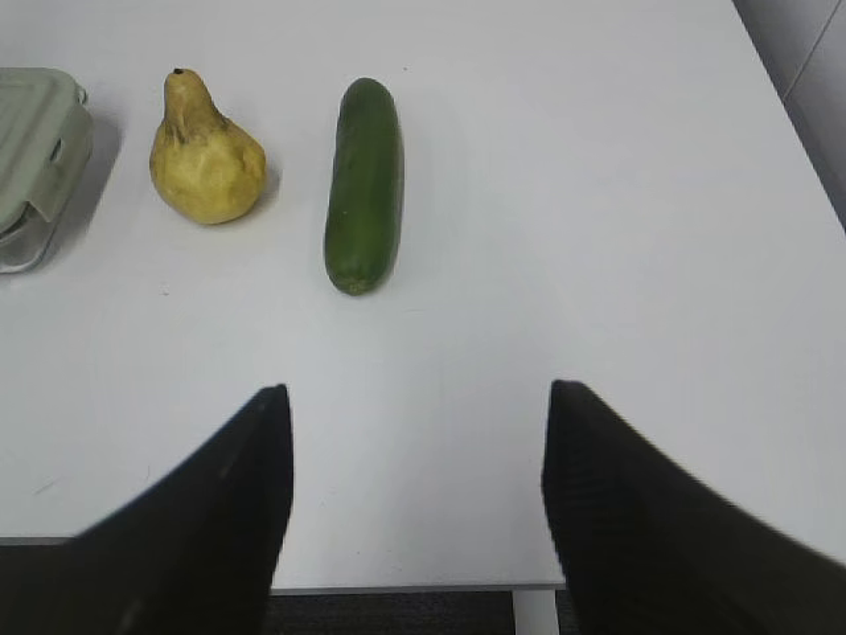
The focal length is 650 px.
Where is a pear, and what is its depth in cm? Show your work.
Position in the image: (206, 164)
Edge pixels: (156, 189), (232, 121)
Span in the image = sqrt((232 - 156)^2 + (189 - 121)^2) = 102 px
Physical span: about 6.2 cm
Depth = focal length * physical span / span in the image = 650 * 6.2 / 102 = 39.5 cm
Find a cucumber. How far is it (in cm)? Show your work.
Position in the image: (365, 199)
Edge pixels: (331, 183), (402, 191)
Span in the image = sqrt((402 - 331)^2 + (191 - 183)^2) = 71 px
Physical span: about 4.6 cm
Depth = focal length * physical span / span in the image = 650 * 4.6 / 71 = 42.1 cm
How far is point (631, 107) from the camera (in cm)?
50.4
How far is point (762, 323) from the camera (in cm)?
39.4
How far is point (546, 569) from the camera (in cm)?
31.3
